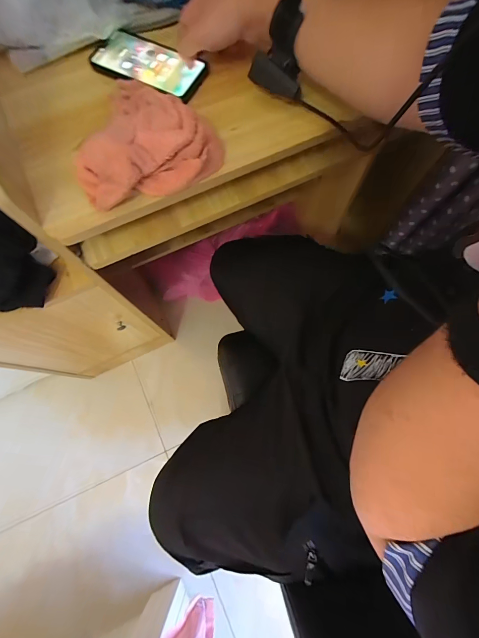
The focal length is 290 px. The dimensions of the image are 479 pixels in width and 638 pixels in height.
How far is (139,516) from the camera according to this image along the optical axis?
37.22 inches

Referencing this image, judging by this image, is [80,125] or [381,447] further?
[80,125]

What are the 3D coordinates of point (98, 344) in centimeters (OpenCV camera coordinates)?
(-38.3, 6.9, 79.8)

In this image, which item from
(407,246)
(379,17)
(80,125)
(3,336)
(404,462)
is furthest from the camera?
(407,246)

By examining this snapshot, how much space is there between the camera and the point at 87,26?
17.01 inches

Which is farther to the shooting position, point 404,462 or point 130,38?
point 130,38

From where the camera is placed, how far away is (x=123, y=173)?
0.35 m

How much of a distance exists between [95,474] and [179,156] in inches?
40.33

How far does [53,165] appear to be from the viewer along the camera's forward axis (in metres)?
0.41

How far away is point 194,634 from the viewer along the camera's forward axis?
0.56 m

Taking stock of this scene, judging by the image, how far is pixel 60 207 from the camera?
1.283ft

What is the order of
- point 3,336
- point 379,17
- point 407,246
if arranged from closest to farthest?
point 379,17 < point 3,336 < point 407,246

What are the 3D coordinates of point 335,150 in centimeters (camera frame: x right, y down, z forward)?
(16.4, -28.8, 50.4)

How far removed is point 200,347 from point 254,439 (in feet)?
2.06

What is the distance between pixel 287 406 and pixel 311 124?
1.427 feet

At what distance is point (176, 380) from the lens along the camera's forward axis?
1.07 meters

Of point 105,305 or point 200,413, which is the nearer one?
point 105,305

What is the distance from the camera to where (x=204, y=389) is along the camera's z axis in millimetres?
1084

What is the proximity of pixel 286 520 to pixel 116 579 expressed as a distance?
2.938ft

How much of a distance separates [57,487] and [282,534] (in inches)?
36.07

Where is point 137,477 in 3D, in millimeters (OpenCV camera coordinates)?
(-332, 520, 964)

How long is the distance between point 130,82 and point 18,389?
3.481ft

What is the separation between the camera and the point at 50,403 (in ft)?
3.40
